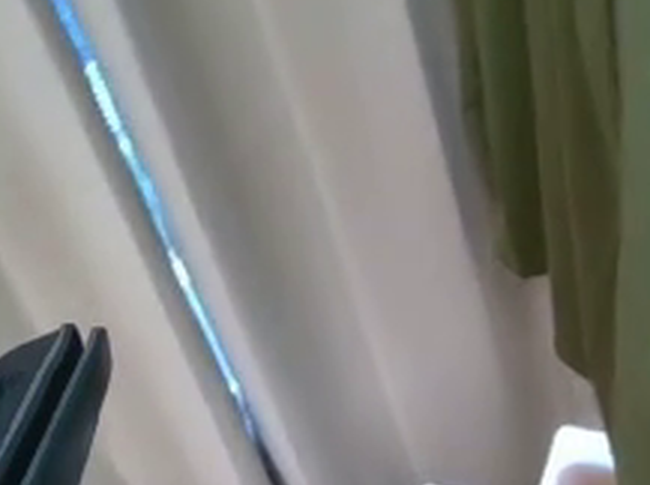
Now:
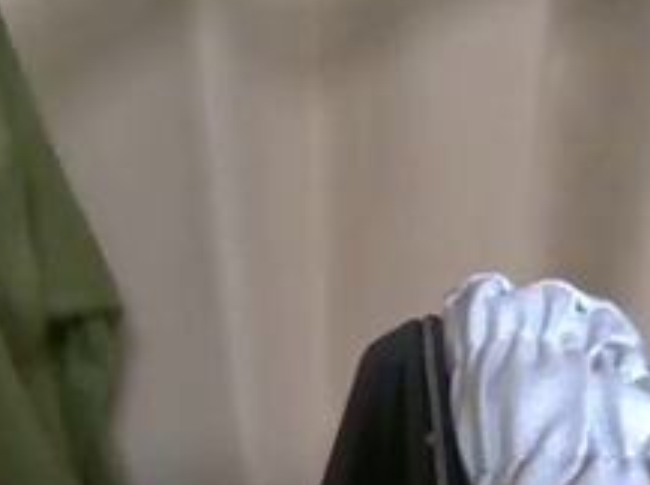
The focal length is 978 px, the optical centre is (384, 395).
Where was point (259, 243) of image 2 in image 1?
out of view
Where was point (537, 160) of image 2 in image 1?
out of view
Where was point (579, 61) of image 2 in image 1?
out of view
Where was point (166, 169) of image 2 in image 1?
out of view
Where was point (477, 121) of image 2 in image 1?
out of view
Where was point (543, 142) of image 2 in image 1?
out of view
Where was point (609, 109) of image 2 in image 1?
out of view
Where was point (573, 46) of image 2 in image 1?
out of view
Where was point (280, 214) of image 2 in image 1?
out of view
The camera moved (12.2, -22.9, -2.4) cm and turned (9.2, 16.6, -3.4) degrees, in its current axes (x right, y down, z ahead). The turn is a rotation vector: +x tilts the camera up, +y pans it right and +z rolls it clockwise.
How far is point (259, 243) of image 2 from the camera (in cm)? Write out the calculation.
In image 1: out of view, so can't triangulate
Depth by eye ≈ 62.8 cm
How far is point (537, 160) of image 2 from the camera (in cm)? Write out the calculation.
In image 1: out of view, so can't triangulate
Depth by eye ≈ 68.6 cm
